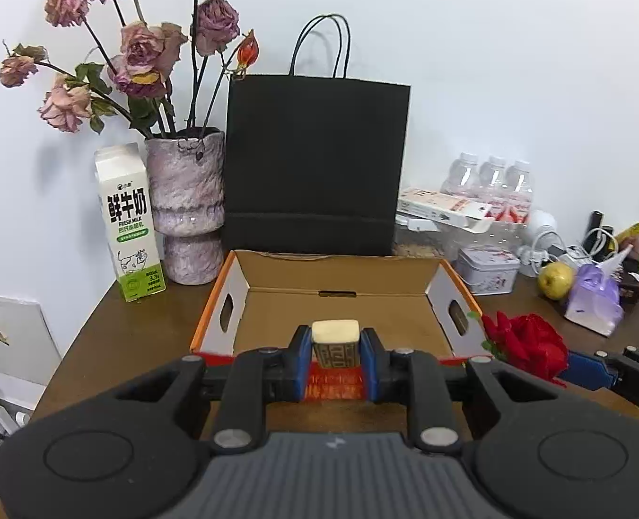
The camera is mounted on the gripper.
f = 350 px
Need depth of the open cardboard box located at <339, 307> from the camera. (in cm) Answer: about 53.6 cm
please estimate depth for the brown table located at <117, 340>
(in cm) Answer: about 42.8 cm
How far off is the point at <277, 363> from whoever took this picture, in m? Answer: about 0.104 m
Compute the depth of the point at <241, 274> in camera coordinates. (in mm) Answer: about 534 mm
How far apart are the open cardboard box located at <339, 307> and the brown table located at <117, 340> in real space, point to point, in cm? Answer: about 33.4 cm
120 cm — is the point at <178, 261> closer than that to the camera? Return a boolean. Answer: true
